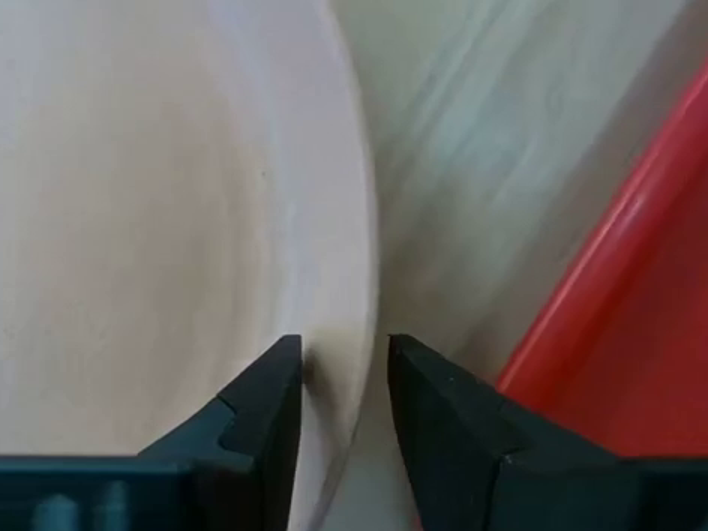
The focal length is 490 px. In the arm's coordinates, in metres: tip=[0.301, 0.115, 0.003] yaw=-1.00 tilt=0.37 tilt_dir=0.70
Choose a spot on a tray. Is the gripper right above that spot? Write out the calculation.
Tray: at (662, 300)
Where the gripper would land: (351, 359)
Error right in the picture ≈ 0.077 m
Error up in the picture ≈ 0.012 m
Picture right, in the arm's axes = (cos(yaw), sin(yaw)) = (cos(-1.00), sin(-1.00)) = (0.540, -0.841)
Picture up, in the arm's axes = (-sin(yaw), cos(yaw)) = (0.841, 0.540)
Move = error right × picture right + error up × picture up = 0.077 × (0.540, -0.841) + 0.012 × (0.841, 0.540) = (0.052, -0.058) m
Goal = tip + move = (0.301, 0.115) + (0.052, -0.058) = (0.353, 0.057) m
Length of the move = √(0.052² + (-0.058)²) = 0.078 m
Lined up (within 0.02 m)? 0.078 ≥ 0.02, so no
